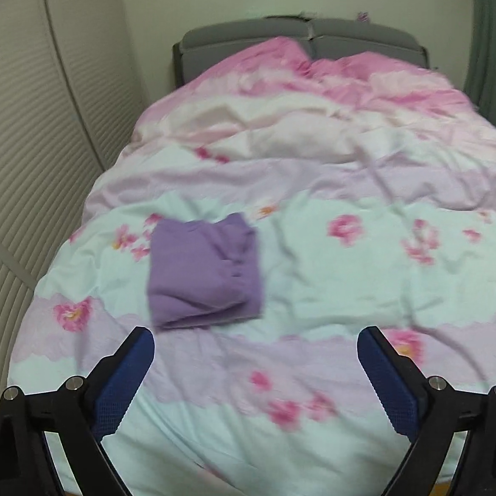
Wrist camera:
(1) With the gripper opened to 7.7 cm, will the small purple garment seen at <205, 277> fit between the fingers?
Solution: no
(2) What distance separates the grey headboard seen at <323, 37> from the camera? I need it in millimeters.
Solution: 1232
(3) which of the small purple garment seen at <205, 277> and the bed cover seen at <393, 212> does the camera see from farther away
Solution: bed cover
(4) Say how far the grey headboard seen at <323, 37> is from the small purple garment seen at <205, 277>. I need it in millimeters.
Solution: 1794
